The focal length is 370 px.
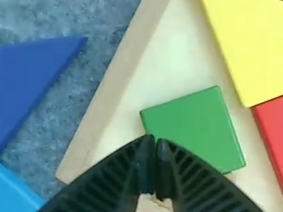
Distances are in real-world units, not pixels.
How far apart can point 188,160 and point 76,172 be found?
0.066m

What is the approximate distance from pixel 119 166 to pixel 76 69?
0.073m

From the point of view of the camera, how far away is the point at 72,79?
0.550 feet

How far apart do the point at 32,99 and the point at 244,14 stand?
97 millimetres

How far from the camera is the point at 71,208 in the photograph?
0.304 feet

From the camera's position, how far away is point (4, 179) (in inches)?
6.31

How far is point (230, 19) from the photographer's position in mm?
153

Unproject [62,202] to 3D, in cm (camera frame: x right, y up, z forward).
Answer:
(-1.9, -2.3, 9.4)

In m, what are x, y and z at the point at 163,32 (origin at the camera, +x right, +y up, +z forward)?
(0.009, 0.033, 0.162)

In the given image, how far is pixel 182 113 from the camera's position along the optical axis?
0.504 feet

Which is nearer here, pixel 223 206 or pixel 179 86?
pixel 223 206

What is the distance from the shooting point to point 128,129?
16.1cm

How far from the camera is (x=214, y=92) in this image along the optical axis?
5.97 inches

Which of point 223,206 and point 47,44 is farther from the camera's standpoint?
point 47,44

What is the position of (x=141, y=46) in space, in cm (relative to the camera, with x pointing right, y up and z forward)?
(0.0, 2.6, 15.7)

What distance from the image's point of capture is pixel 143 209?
0.506 feet

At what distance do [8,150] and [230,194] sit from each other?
10.9cm

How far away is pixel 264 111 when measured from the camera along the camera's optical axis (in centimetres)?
15.0

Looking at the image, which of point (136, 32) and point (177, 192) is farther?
point (136, 32)
